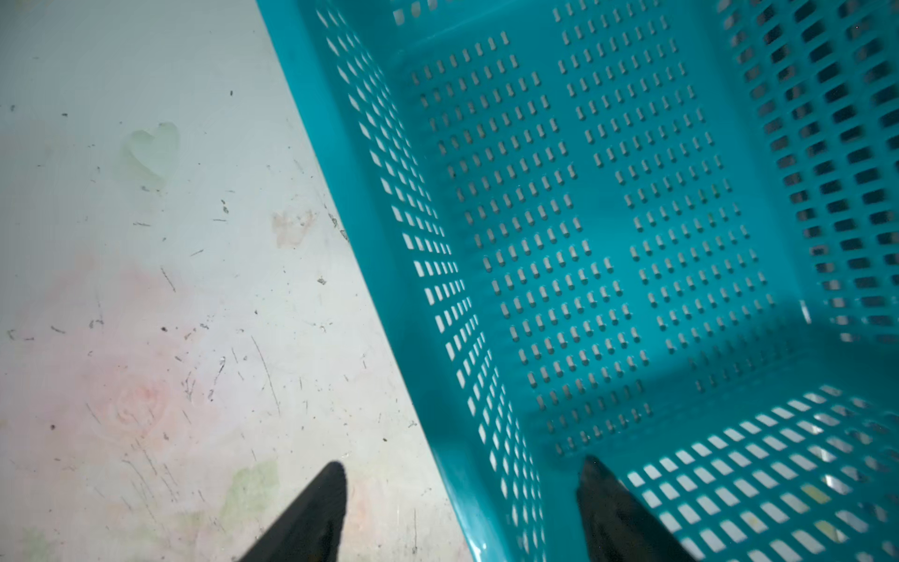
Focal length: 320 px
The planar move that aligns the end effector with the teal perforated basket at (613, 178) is 10.5 cm right and 5.7 cm up.
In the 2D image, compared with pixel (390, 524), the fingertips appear higher.
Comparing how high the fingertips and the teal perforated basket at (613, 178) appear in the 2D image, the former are lower.
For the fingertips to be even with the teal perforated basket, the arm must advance 15.4 cm.
